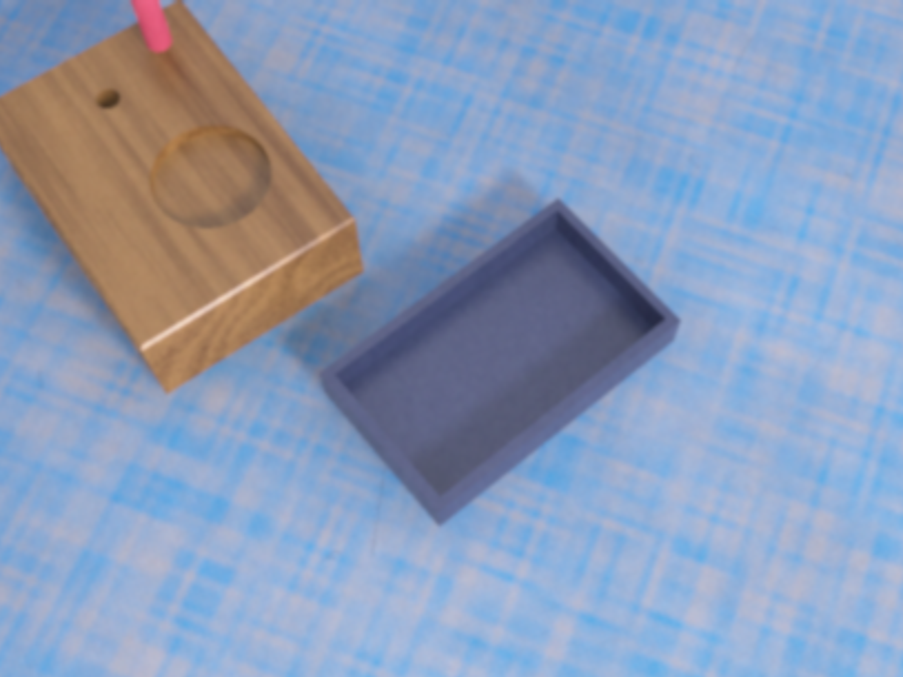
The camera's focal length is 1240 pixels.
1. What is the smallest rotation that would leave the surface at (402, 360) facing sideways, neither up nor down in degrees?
89
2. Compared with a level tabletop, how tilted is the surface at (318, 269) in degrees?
90
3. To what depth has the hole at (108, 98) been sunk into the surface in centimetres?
0.5
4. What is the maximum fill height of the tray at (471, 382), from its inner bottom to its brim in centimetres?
0.8
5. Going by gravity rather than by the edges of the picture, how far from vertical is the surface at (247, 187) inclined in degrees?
90
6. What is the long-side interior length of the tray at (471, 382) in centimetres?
6.3
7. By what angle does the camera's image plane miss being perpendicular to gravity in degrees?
25
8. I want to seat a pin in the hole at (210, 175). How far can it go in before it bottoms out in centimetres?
0.4
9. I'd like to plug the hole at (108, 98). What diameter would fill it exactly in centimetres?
0.5
